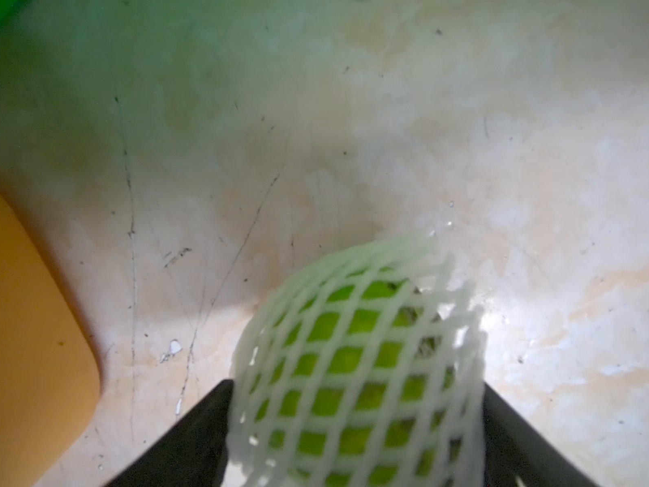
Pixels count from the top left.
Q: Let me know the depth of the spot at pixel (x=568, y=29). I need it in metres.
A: Maybe 0.10 m.
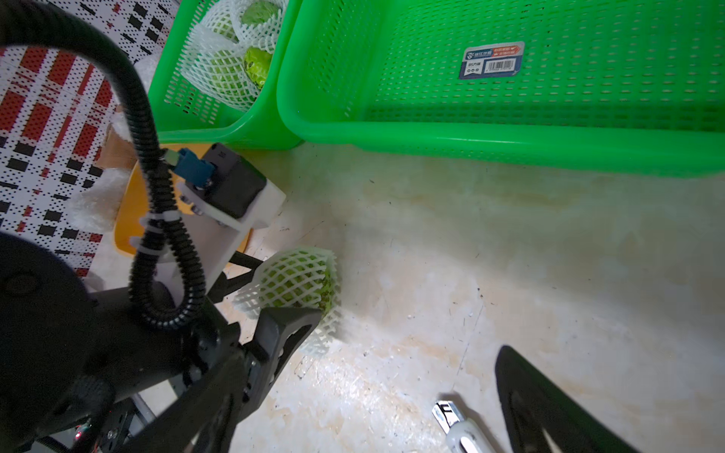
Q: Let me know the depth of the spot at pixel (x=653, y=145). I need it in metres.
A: Maybe 0.11 m.
